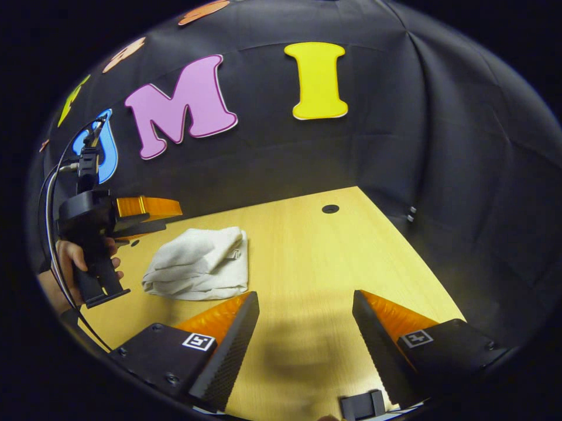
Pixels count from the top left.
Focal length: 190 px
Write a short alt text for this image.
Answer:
Wide-angle view of two grippers at a wooden table with a crumpled pale cloth, in front of a black backdrop with bright letters.
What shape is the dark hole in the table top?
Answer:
Round
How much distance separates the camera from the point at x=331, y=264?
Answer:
14.6 inches
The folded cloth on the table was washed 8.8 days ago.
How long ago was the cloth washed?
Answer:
The cloth was washed 8.8 days ago.
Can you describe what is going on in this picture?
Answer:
A pale folded cloth lies on a light wooden table, with black and orange gripper jaws in the foreground. On the left, a hand holds another similar gripper near the cloth. Behind the table is a dark fabric backdrop decorated with colourful letters.
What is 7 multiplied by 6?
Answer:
42
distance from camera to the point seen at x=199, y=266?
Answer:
15.2 inches
